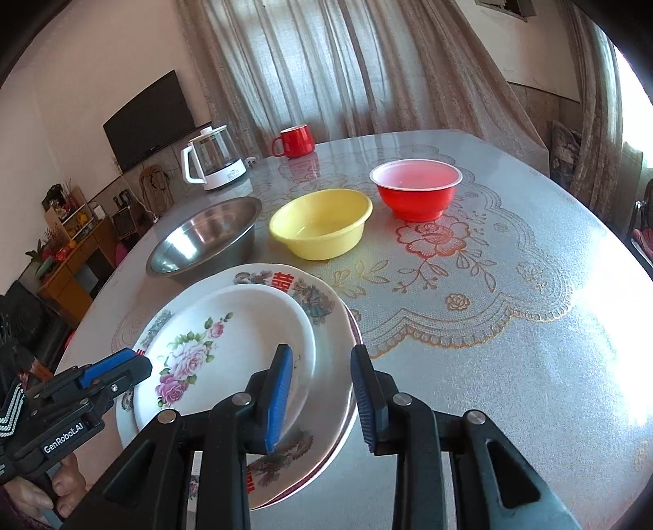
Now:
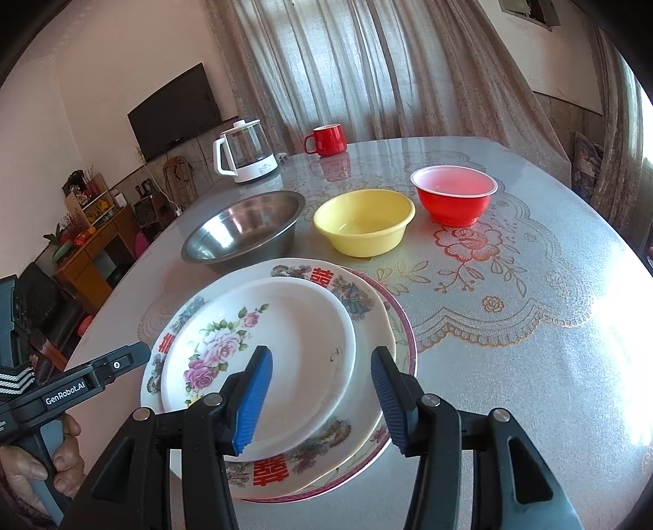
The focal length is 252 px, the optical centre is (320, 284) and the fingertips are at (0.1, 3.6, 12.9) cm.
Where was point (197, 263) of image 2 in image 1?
[162, 276]
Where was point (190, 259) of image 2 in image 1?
[155, 273]
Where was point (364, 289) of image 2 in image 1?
[324, 291]
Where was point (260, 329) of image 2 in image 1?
[225, 339]
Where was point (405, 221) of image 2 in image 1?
[360, 219]
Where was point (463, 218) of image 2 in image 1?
[426, 212]
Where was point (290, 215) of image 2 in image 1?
[247, 221]
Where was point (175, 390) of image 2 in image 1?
[147, 406]
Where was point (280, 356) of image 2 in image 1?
[245, 366]
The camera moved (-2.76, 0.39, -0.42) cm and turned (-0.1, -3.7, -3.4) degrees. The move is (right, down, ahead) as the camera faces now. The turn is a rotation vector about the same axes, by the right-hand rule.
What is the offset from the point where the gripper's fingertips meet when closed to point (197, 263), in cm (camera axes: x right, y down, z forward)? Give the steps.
Same point in image 1: (162, 276)
Lens distortion: too large to triangulate
Depth by eye ≈ 25.5 cm
Right of the camera ≈ -13.7 cm
Down from the camera ≈ -2.4 cm
Offset = (right, down, depth) - fingertips = (-13.7, -2.4, 25.5) - (0.1, 3.6, 12.9) = (-13.8, -6.0, 12.6) cm
Between the fingers? no
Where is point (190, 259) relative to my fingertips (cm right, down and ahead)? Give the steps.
Same point in image 1: (155, 273)
Lens distortion: too large to triangulate
Depth by eye ≈ 26.7 cm
Right of the camera ≈ -15.4 cm
Down from the camera ≈ -3.0 cm
Offset = (right, down, depth) - fingertips = (-15.4, -3.0, 26.7) - (0.1, 3.6, 12.9) = (-15.5, -6.6, 13.8) cm
Between the fingers? no
